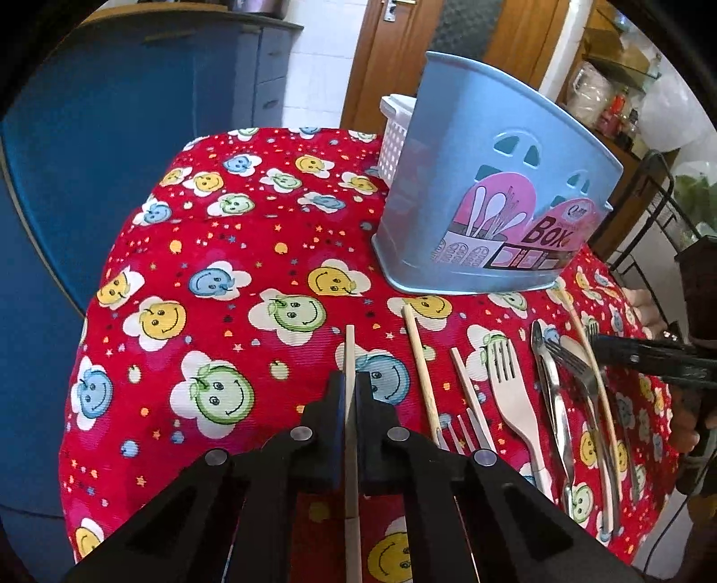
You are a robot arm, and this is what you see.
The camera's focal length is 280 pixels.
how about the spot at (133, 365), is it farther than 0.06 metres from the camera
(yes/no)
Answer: Yes.
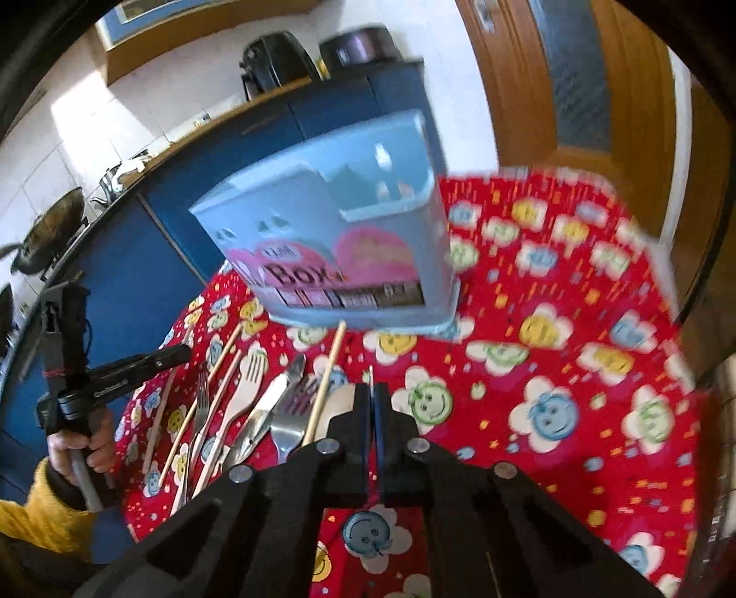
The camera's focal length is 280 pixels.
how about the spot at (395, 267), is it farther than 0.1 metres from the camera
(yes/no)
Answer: Yes.
